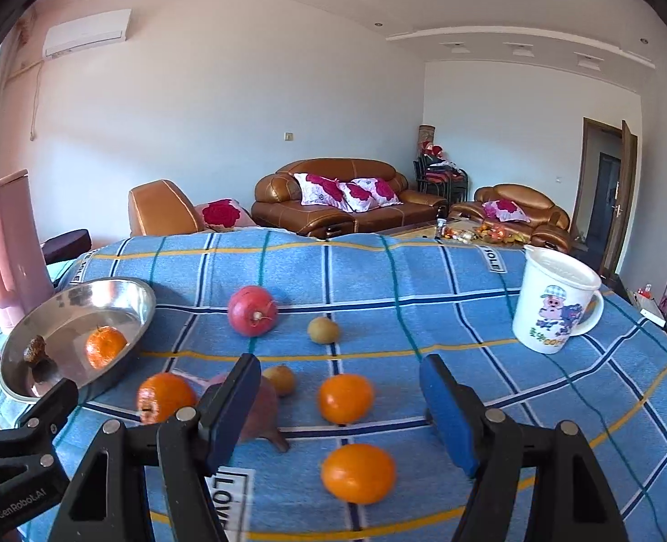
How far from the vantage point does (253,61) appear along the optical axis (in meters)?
2.043

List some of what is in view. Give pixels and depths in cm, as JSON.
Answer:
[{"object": "red pomegranate", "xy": [250, 311], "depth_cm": 24.8}, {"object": "blue checked cloth", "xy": [426, 281], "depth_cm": 32.1}]

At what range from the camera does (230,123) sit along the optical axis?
7.127ft

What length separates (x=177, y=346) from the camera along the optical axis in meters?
0.239

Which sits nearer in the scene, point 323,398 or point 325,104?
point 323,398

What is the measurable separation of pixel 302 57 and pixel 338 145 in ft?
3.782

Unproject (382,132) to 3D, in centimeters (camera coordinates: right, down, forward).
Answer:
(65.1, -189.8, 344.0)

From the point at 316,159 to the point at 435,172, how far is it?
1769 mm

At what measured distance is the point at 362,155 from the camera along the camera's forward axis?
332.3cm

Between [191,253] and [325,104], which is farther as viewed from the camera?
[325,104]

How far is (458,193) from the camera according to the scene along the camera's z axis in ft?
11.785

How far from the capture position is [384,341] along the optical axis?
0.265 m

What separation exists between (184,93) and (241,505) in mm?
2660

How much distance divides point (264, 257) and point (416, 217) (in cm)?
274.1

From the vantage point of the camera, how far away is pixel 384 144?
352.2 centimetres

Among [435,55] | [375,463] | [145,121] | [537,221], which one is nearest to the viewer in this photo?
[375,463]

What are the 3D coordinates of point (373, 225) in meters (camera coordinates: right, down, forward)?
(0.348, -0.394, 2.379)

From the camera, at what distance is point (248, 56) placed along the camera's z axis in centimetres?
198.7
